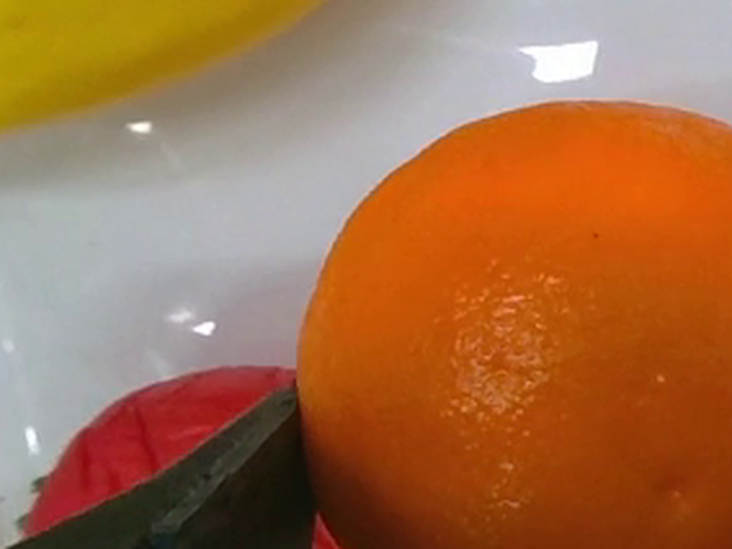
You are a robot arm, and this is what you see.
- Camera distance of the point at (694, 480)? Use cm.
- 11.3 cm
- As seen in the photo, which lies farther from the camera: the point at (604, 60) or the point at (529, 529)?
- the point at (604, 60)
- What's the camera depth reading for the point at (457, 253)? Use cm.
- 12.2 cm
- How long would a straight line from the point at (643, 256) to the point at (529, 529) be? Use cm.
- 3.1 cm
